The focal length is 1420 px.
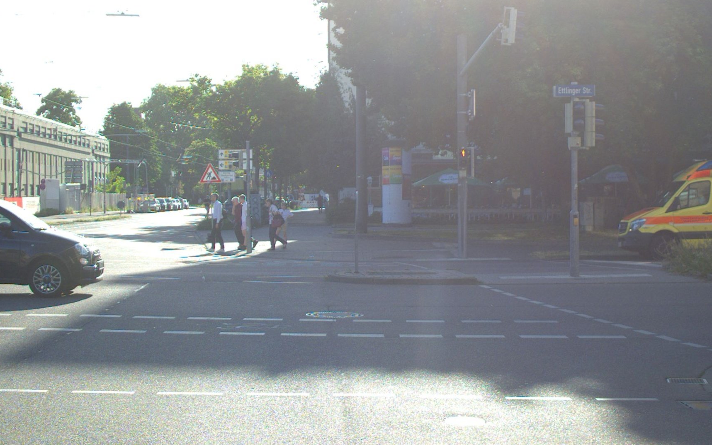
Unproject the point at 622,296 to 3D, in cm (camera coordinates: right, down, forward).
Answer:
(411, 113, 2194)

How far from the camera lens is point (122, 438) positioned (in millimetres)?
9313

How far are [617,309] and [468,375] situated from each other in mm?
7317

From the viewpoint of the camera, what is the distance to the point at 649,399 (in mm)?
11624

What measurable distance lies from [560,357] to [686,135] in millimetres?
32954

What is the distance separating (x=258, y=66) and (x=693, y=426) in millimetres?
69135

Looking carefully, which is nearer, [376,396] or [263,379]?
[376,396]

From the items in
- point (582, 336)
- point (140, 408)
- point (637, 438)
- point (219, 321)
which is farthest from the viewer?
point (219, 321)

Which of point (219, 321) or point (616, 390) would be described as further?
point (219, 321)

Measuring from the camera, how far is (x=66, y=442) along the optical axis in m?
9.12

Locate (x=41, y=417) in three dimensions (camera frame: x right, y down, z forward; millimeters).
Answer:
(-2257, 1386, 10170)

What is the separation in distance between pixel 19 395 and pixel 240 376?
85.8 inches

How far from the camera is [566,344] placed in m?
15.9

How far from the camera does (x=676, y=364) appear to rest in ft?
46.2

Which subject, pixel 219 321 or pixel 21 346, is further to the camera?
pixel 219 321

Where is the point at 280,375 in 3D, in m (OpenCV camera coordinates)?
(-0.68, 1.37, 12.84)

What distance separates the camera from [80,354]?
13999mm

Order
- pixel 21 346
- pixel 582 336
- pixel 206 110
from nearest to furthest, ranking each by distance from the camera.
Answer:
pixel 21 346 < pixel 582 336 < pixel 206 110

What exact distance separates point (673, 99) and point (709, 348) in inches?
1257

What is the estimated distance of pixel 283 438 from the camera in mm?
9441

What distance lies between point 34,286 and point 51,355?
7.37 metres

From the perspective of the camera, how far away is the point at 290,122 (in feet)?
249

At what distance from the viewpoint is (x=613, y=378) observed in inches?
508
